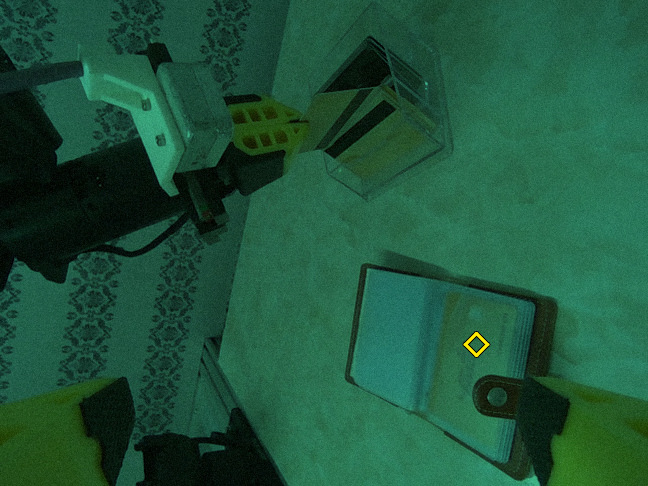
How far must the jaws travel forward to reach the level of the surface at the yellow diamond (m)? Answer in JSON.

{"value_m": 0.128}

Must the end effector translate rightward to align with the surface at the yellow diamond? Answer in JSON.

{"value": true}

